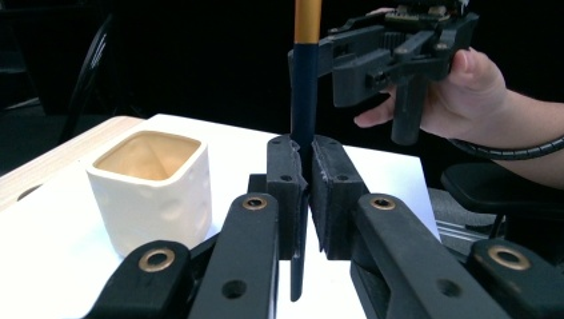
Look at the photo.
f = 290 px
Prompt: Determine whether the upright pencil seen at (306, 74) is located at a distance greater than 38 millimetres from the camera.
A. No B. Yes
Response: B.

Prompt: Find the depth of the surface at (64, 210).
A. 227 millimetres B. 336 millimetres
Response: B.

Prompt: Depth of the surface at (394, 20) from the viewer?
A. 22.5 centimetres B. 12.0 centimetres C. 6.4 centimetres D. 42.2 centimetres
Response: A.

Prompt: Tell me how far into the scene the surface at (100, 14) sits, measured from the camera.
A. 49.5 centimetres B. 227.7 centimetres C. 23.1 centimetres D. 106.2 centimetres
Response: D.

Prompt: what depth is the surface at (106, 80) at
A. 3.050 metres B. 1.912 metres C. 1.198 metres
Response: C.

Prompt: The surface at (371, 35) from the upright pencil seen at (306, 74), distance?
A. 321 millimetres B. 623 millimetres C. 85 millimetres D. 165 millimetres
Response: D.

